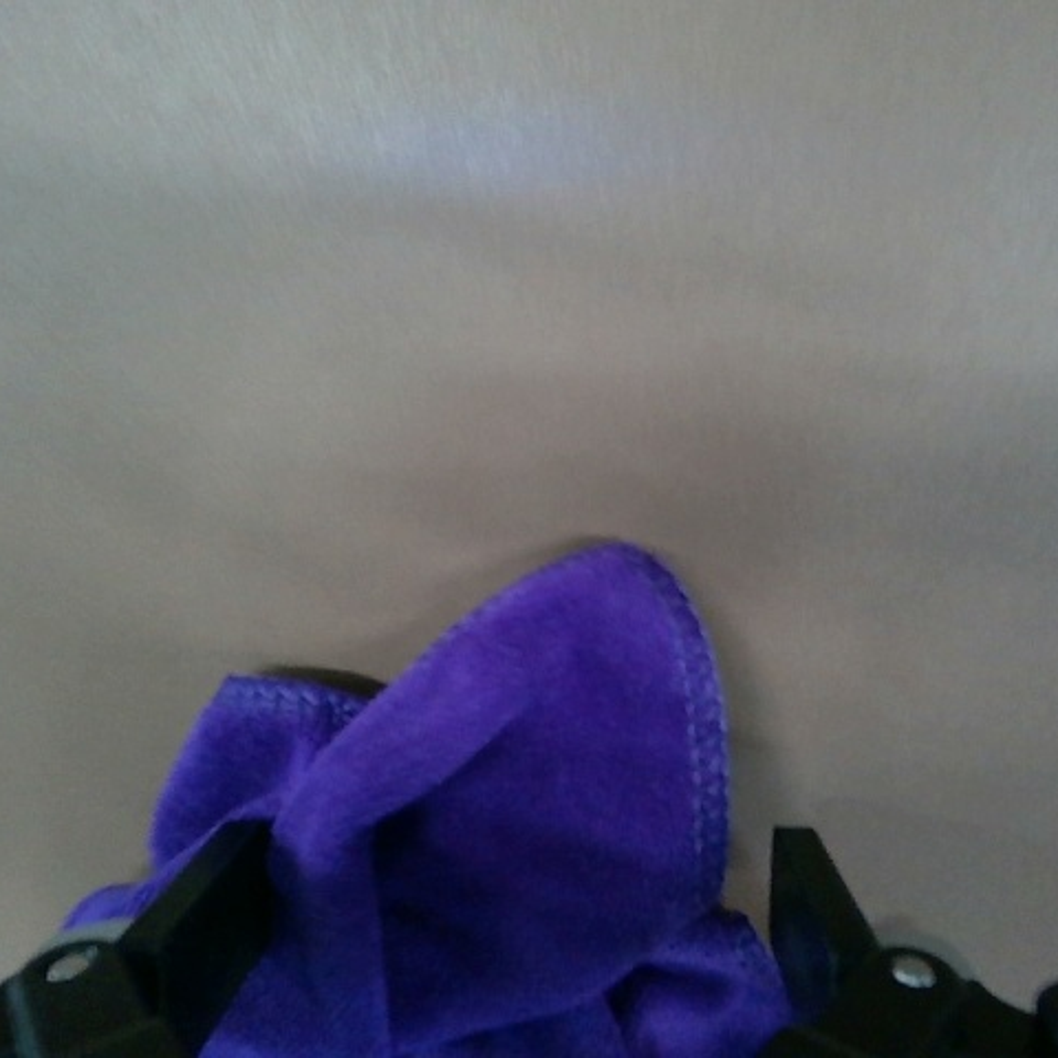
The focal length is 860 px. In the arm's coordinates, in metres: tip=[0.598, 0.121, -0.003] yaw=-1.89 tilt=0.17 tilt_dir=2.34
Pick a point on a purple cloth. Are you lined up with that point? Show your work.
Purple cloth: at (499, 832)
Going straight down, the gripper lands at: (529, 843)
Offset right in the image ≈ -0.002 m
Offset up in the image ≈ 0.016 m
Image right, in the arm's axes = (cos(yaw), sin(yaw)) = (cos(-1.89), sin(-1.89)) = (-0.314, -0.949)
Image up, in the arm's axes = (-sin(yaw), cos(yaw)) = (0.949, -0.314)
Move = offset right × image right + offset up × image up = -0.002 × (-0.314, -0.949) + 0.016 × (0.949, -0.314) = (0.016, -0.003) m
New position = tip + move = (0.598, 0.121) + (0.016, -0.003) = (0.614, 0.118) m
Length of the move = √(0.016² + (-0.003)²) = 0.016 m
Lined up (within 0.02 m)? 0.016 < 0.02, so yes
